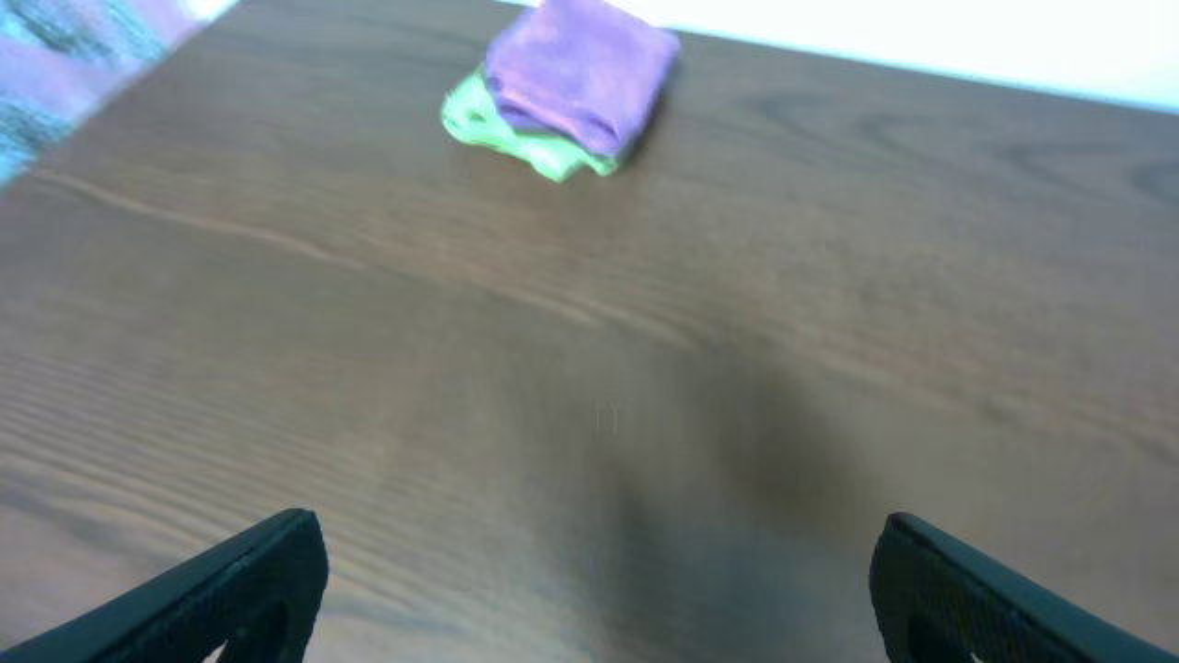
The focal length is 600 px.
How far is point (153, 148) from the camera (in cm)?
45.2
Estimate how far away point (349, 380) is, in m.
0.340
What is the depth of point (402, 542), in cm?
29.0
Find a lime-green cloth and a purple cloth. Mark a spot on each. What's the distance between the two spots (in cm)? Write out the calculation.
Lime-green cloth: pixel (472, 120), depth: about 44.3 cm
Purple cloth: pixel (579, 61), depth: about 42.7 cm
Offset in the image plane: about 8.8 cm
Depth offset = 44.3 - 42.7 = 1.6 cm
Total distance = sqrt(offset in the image plane^2 + depth offset^2) = sqrt(8.8^2 + 1.6^2) = 8.9 cm
